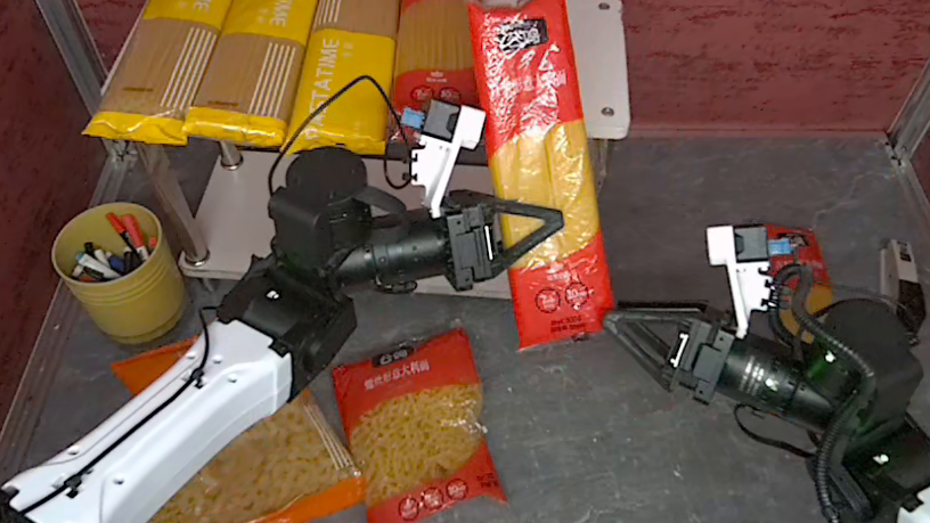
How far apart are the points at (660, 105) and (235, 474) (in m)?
0.771
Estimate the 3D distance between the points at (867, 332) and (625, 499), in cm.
39.9
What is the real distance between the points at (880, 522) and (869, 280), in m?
0.561
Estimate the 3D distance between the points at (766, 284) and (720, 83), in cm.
58.9
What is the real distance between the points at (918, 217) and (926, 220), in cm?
2.1
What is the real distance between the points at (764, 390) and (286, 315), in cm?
37.2
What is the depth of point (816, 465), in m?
0.600
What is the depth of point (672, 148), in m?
1.225
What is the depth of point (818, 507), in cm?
59.9
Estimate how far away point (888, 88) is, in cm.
120.6
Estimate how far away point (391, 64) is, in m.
0.792
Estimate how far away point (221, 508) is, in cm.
84.3
